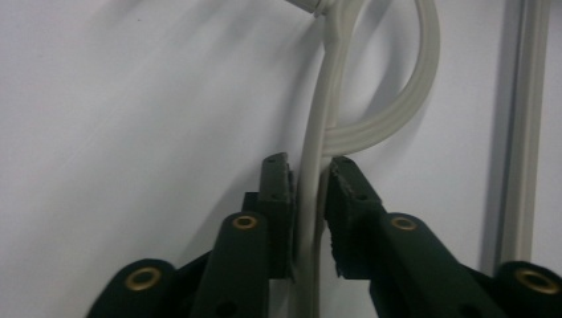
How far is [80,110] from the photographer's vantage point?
0.403 feet

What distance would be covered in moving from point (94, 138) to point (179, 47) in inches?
2.24

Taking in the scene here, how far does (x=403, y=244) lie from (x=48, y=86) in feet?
0.50

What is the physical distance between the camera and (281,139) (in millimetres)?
125

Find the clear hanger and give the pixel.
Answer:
[312, 179]

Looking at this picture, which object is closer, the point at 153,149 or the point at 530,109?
the point at 153,149

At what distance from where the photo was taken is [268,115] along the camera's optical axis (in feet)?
0.42

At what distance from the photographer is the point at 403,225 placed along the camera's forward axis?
0.227ft

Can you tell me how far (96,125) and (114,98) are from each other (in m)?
0.01

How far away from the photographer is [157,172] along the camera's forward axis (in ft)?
0.38

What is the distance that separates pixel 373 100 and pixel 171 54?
0.321ft

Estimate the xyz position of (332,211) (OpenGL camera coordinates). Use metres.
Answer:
(0.015, -0.016, -0.088)

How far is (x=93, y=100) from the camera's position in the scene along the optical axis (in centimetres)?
12.5

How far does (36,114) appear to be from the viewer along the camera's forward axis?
0.12 metres

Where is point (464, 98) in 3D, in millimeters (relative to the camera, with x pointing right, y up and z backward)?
(91, 30, -141)

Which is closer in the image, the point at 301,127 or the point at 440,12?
the point at 301,127

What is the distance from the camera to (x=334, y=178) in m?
0.09

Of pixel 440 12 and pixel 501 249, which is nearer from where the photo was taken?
pixel 501 249
